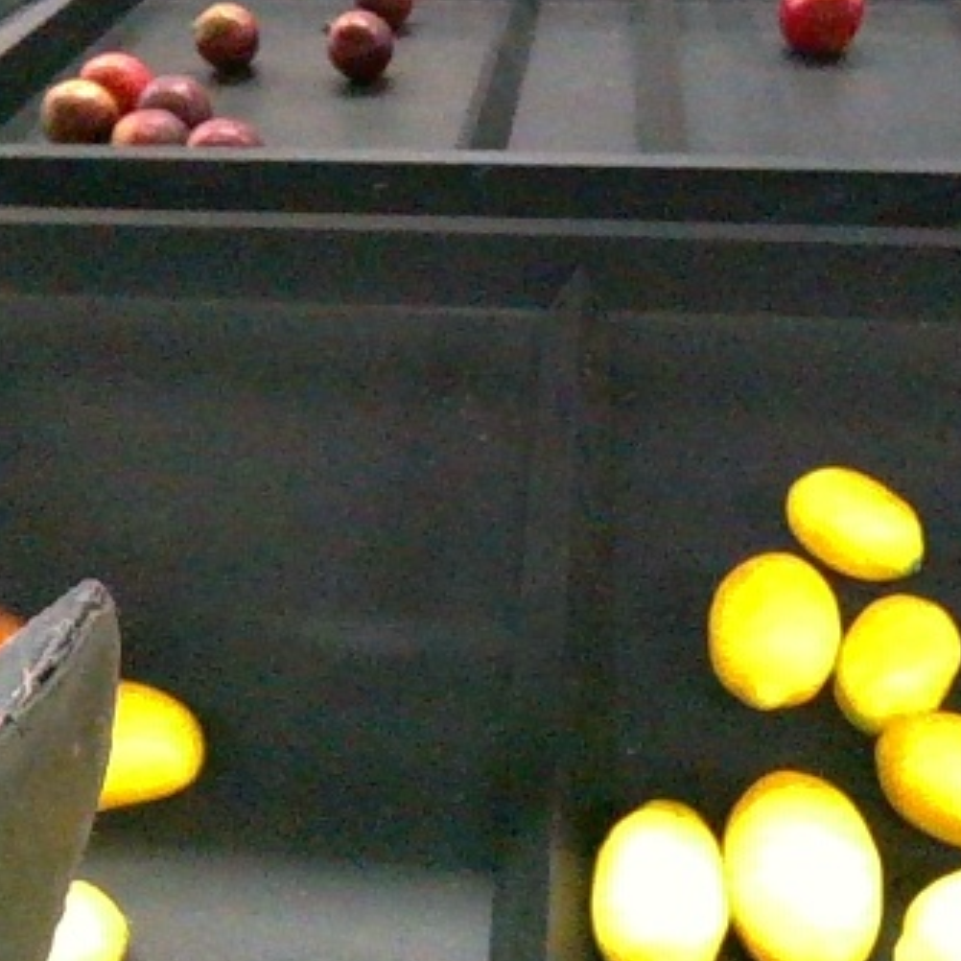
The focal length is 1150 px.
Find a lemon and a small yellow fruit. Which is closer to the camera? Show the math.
Lemon: pixel (660, 902), depth ≈ 46.5 cm
Small yellow fruit: pixel (904, 651), depth ≈ 58.2 cm
Depths: 46.5 < 58.2
Closer to the camera: lemon
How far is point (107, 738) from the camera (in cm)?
10.0
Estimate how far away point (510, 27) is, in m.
1.44
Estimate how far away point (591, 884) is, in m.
0.50
